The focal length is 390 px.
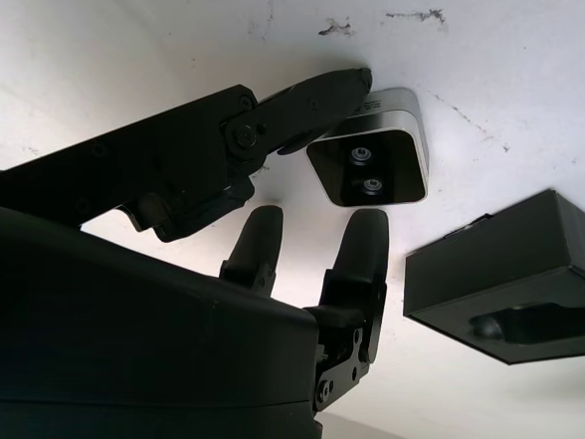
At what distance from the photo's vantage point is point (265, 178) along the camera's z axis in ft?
0.679

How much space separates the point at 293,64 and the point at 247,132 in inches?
2.66

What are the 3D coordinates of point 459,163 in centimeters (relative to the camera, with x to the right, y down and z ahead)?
(7.2, -2.4, 16.9)

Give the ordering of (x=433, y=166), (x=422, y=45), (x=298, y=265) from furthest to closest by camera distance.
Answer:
(x=298, y=265) → (x=433, y=166) → (x=422, y=45)

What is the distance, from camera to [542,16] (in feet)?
0.377

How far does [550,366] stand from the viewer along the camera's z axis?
1.074 feet

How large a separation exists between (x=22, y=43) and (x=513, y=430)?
668mm

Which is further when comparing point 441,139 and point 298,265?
point 298,265

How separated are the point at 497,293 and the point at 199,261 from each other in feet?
0.663

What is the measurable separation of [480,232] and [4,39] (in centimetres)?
23.4

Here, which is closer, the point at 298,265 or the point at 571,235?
the point at 571,235

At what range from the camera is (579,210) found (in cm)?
16.9

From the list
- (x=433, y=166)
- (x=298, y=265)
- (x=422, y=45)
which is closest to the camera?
(x=422, y=45)

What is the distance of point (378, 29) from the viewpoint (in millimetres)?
129

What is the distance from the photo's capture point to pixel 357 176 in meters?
0.146

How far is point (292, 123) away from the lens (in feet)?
0.333

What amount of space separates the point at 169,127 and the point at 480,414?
57.8 centimetres

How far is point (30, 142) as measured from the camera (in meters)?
0.227

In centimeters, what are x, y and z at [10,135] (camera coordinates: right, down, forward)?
(-16.5, -4.9, 22.6)

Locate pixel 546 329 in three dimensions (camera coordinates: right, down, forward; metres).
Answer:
(0.131, 0.057, 0.201)

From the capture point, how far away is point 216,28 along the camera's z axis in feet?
0.466

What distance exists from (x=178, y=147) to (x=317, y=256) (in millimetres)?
188
